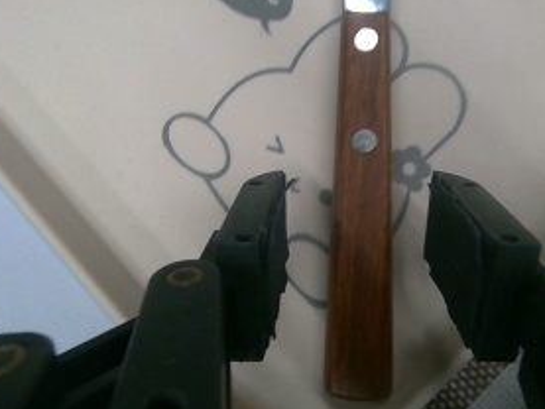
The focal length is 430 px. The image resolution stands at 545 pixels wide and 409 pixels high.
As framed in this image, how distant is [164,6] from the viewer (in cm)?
12.7

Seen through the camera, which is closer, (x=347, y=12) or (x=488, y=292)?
(x=488, y=292)

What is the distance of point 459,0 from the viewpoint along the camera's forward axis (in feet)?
0.37

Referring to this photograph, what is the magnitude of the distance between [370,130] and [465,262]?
40 mm

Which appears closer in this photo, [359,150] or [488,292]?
[488,292]

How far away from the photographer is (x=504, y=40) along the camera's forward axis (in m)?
0.11

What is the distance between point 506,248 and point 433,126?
0.182 feet

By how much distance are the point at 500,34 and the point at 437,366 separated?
0.09 metres

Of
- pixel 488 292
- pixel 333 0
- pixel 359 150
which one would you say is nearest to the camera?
pixel 488 292

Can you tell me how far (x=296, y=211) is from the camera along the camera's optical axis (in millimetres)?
114

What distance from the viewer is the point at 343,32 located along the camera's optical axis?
0.373 ft

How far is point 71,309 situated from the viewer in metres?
0.12

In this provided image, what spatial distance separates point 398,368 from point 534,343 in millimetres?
49

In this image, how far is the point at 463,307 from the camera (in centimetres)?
7.2

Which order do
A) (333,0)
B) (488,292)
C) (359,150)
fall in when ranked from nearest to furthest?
(488,292) → (359,150) → (333,0)

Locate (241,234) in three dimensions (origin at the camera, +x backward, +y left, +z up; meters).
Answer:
(-0.075, 0.005, -0.005)

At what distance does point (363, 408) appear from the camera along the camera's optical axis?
0.10m

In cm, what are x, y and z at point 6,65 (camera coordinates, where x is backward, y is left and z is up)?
(-13.2, 7.6, 4.0)

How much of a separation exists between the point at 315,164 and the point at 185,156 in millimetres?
36

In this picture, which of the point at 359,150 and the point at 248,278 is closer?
the point at 248,278

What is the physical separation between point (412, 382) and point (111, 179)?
95 millimetres

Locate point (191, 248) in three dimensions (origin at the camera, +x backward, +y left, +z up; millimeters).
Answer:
(-117, 21, -12)

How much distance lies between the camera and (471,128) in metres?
0.11
